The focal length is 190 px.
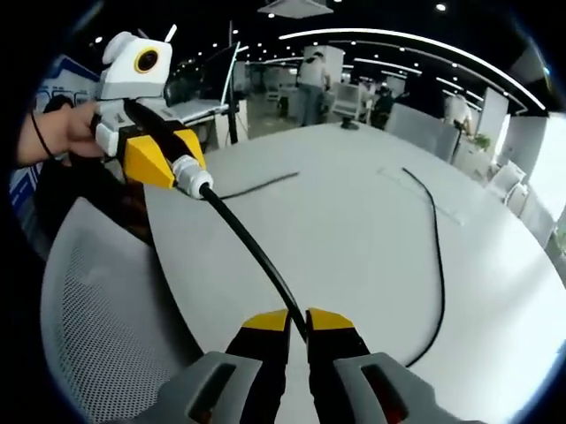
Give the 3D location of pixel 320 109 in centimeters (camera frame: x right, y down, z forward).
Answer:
(52.2, -197.6, 291.2)

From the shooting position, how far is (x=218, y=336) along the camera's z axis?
7.18 inches

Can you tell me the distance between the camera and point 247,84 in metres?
3.802

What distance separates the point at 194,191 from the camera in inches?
3.85

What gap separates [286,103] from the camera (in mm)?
3764

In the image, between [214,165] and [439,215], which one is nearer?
[439,215]

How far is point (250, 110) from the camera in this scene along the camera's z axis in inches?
153.55

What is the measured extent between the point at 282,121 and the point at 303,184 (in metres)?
3.757

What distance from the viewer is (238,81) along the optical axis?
3616 mm

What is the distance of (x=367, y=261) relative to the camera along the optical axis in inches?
10.94

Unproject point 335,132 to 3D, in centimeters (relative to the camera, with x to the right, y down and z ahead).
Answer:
(20.6, -40.2, 79.0)

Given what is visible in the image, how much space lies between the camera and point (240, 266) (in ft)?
0.863

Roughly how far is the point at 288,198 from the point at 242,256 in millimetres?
167

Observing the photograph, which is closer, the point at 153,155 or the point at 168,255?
the point at 153,155

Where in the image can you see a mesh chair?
(98,309)

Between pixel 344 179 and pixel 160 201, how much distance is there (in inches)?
18.27

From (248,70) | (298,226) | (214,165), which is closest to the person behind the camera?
(298,226)

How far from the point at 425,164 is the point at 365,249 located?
2.086 ft

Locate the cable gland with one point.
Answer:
(190, 177)
